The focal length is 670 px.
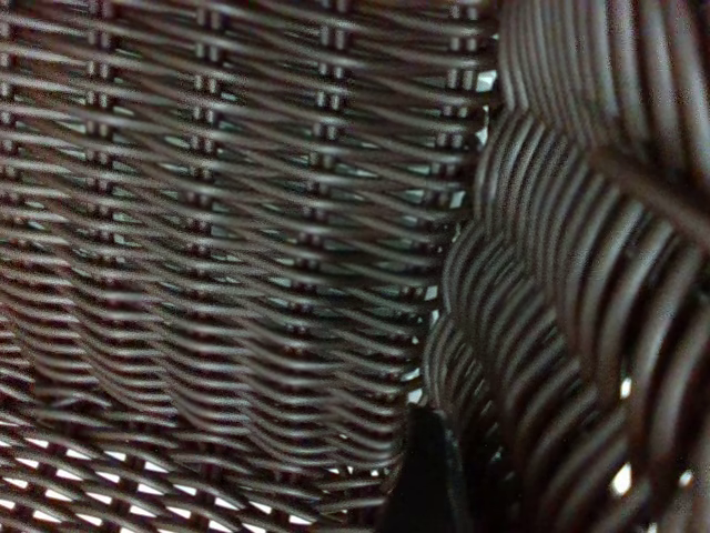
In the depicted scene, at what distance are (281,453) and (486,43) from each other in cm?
11.5

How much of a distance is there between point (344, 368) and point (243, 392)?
0.096 ft

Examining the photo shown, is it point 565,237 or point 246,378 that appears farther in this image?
point 246,378

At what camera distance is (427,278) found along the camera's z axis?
0.515 ft

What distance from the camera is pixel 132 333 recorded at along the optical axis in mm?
175

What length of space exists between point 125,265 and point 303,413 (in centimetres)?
5.9

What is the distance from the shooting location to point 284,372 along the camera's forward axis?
169mm

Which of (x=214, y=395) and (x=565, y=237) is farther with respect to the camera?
(x=214, y=395)

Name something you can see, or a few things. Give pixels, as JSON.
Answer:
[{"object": "weave", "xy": [344, 428]}]

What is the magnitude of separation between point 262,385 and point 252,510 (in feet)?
0.122

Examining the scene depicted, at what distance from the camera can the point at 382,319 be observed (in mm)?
162

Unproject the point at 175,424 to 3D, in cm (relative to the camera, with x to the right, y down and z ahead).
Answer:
(-4.8, 4.2, 18.7)

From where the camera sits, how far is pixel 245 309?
0.551ft

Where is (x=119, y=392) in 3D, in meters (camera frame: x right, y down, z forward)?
(-0.063, 0.033, 0.185)

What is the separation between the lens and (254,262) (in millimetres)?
165

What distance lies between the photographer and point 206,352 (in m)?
0.173

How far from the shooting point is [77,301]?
17.6cm
